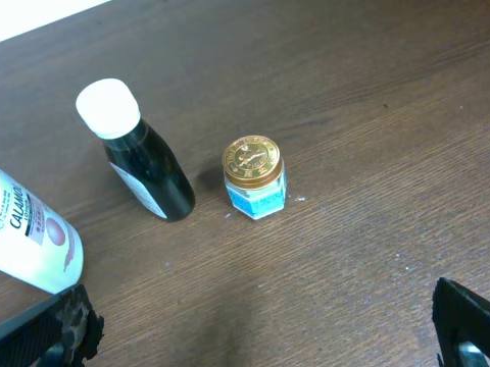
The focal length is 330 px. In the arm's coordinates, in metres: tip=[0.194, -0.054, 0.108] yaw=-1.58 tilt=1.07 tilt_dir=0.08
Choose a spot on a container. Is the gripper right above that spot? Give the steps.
Container: at (252, 159)
Going straight down, the gripper lands at: (282, 365)
Gap right in the image ≈ -0.010 m
Gap up in the image ≈ 0.113 m
Image right, in the arm's axes = (cos(yaw), sin(yaw)) = (cos(-1.58), sin(-1.58)) = (-0.009, -1.000)
Image up, in the arm's axes = (-sin(yaw), cos(yaw)) = (1.000, -0.009)
Move = gap right * image right + gap up * image up = -0.010 * (-0.009, -1.000) + 0.113 * (1.000, -0.009) = (0.113, 0.009) m
New position = tip + move = (0.194, -0.054) + (0.113, 0.009) = (0.307, -0.045) m
Distance to move = sqrt(0.113^2 + 0.009^2) = 0.113 m
Lined up (within 0.02 m)? 0.113 >= 0.02, so no
